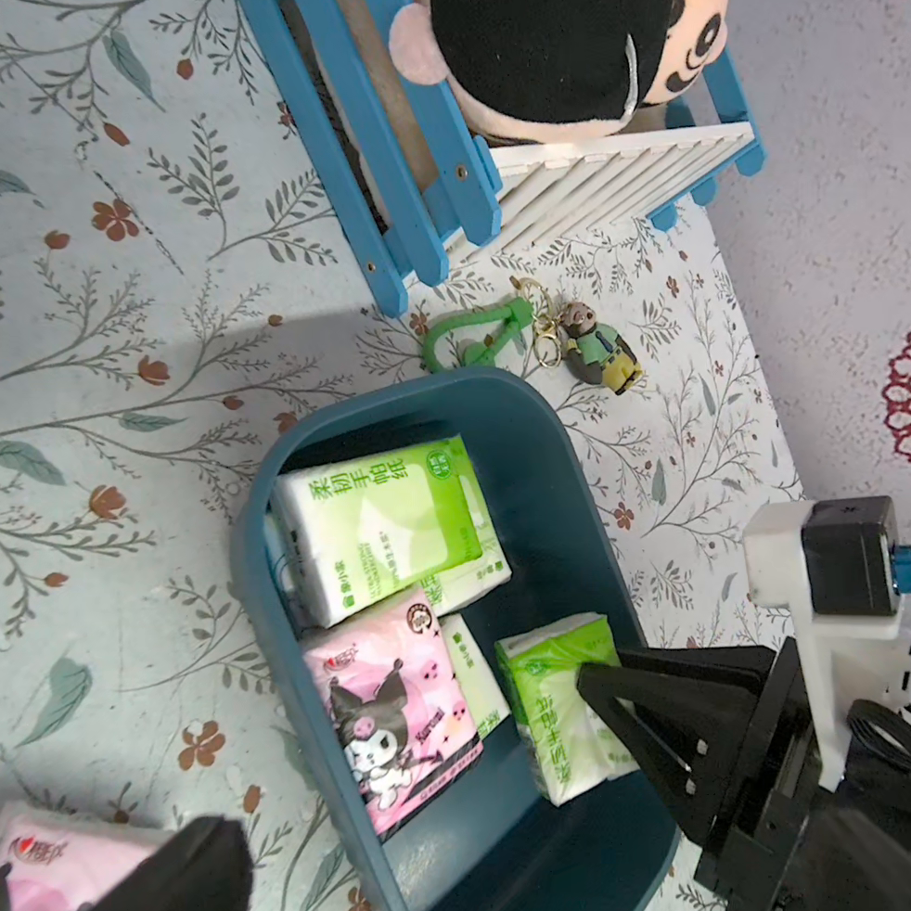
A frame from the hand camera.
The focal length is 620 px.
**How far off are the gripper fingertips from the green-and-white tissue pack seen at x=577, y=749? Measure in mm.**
Around 200 mm

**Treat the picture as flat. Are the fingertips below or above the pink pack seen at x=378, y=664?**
Below

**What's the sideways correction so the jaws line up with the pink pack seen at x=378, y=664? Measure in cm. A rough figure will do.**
6 cm left

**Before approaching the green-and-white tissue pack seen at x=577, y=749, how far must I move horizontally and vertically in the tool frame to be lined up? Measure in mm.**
16 mm right, 138 mm down

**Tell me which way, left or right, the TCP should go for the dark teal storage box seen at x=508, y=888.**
Left

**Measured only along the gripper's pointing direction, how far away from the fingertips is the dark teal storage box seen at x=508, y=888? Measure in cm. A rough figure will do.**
Around 13 cm

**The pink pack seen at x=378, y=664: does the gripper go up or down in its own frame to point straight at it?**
Down

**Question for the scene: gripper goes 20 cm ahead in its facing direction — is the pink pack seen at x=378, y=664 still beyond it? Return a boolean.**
False

